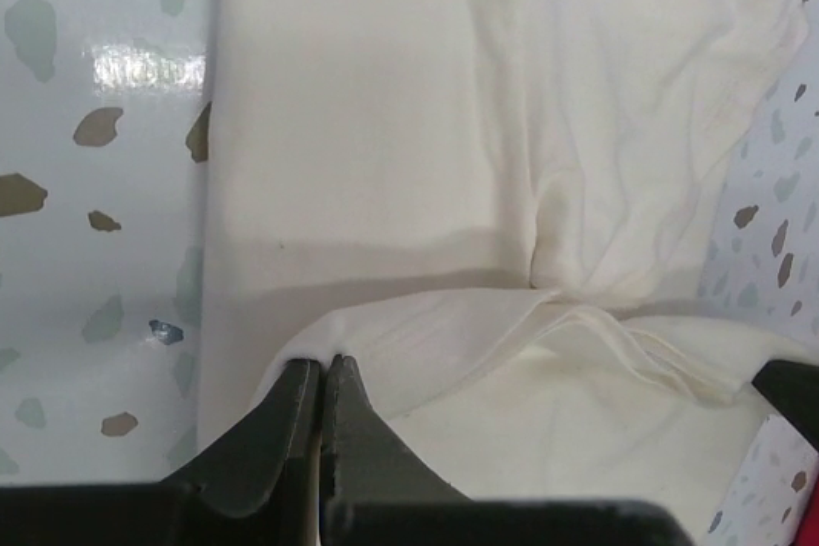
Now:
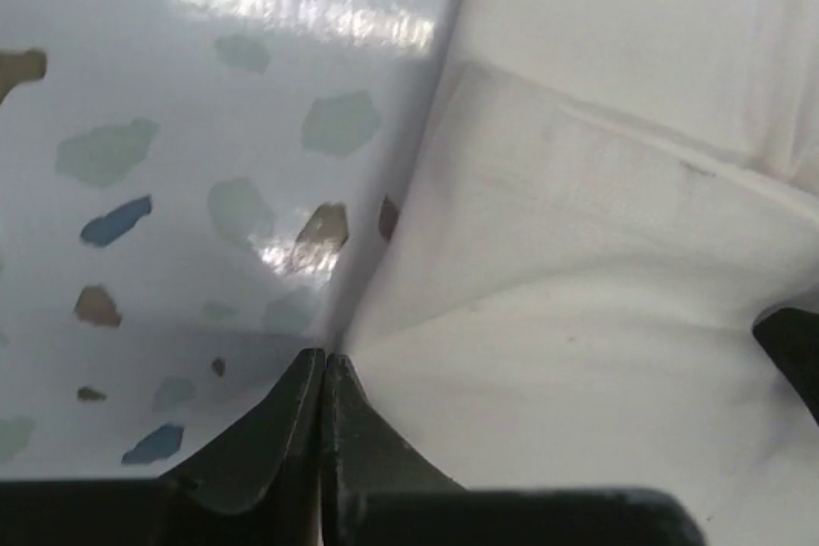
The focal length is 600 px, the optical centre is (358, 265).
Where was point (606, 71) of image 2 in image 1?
hidden
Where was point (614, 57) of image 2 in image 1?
hidden
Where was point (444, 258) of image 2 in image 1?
out of view
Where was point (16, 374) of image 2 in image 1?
out of view
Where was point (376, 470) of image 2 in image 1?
on the gripper
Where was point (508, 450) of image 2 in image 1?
out of view
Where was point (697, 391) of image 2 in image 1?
out of view
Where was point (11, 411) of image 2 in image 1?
out of view
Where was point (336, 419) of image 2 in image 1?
on the gripper
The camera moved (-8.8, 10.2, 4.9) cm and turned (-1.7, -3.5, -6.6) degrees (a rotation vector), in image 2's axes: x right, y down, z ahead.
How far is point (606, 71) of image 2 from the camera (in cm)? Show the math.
Match in image 1: hidden, so can't triangulate
Depth ≈ 16.2 cm
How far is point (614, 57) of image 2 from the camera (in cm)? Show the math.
Match in image 1: hidden, so can't triangulate
Depth ≈ 16.1 cm
